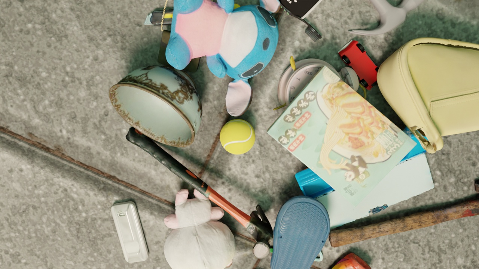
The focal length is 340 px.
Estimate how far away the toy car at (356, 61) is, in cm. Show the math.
Opposite edges: (346, 44), (376, 83)
Actual size: about 9.0 cm
Apparent size = sqrt((376 - 346)^2 + (83 - 44)^2) = 49 px
Depth = focal length * actual size / apparent size = 340 * 9.0 / 49 = 62.4 cm
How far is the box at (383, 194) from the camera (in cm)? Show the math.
Opposite edges: (305, 194), (422, 147)
Actual size: about 24.3 cm
Apparent size = sqrt((422 - 305)^2 + (194 - 147)^2) = 126 px
Depth = focal length * actual size / apparent size = 340 * 24.3 / 126 = 65.6 cm
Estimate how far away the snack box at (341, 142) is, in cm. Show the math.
Opposite edges: (295, 97), (386, 175)
Actual size: about 19.9 cm
Apparent size = sqrt((386 - 295)^2 + (175 - 97)^2) = 120 px
Depth = focal length * actual size / apparent size = 340 * 19.9 / 120 = 56.4 cm
